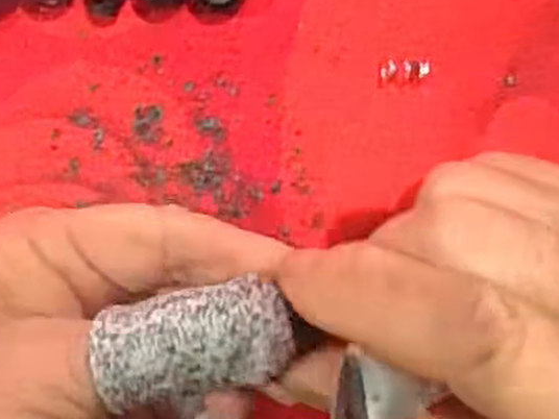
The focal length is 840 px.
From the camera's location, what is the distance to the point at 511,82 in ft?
0.802

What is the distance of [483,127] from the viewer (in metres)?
0.246

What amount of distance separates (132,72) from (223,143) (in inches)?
1.32

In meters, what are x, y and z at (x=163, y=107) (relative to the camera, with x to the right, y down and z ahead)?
(-0.034, -0.030, 0.240)

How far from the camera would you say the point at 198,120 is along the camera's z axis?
240 mm

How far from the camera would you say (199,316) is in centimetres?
18.5

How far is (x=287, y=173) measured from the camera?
0.242 metres

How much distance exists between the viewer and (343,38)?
236 millimetres

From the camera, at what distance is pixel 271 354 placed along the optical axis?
18.1 cm

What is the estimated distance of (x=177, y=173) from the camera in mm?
244

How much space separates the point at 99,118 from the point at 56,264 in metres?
0.054

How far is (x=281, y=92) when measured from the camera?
0.239 m

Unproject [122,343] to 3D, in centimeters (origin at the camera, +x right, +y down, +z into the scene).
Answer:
(-3.5, 2.9, 18.5)

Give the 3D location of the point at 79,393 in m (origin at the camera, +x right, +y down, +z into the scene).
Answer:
(-0.044, 0.040, 0.185)
